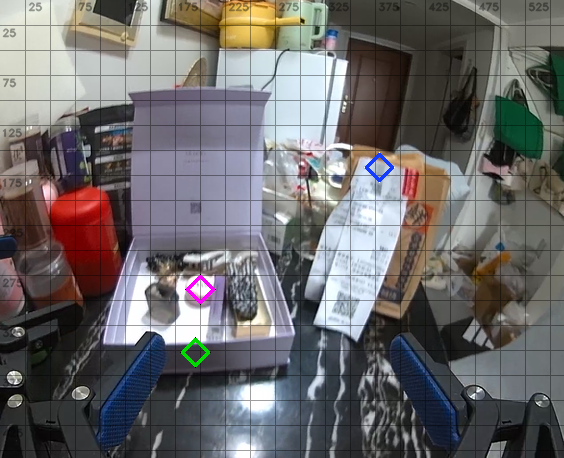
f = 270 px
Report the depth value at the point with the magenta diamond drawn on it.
~38.0 centimeters
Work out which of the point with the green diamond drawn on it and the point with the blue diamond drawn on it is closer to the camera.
the point with the green diamond drawn on it
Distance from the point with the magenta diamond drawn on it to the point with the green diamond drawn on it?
~12.3 centimeters
